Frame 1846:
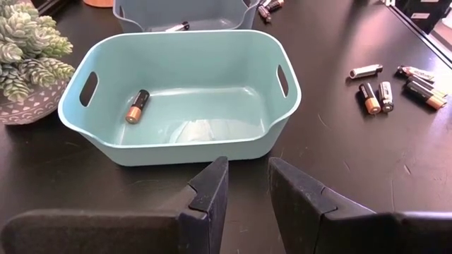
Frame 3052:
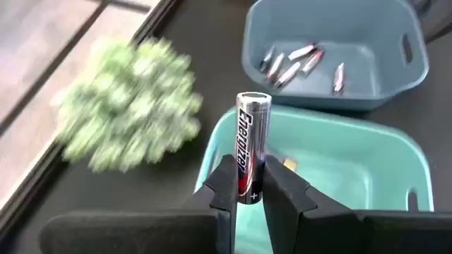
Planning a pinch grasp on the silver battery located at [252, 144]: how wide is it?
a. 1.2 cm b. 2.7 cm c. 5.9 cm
a
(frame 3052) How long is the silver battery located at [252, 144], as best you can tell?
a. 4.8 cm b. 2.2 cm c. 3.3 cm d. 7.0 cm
a
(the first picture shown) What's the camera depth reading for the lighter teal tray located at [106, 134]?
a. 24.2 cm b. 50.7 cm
a
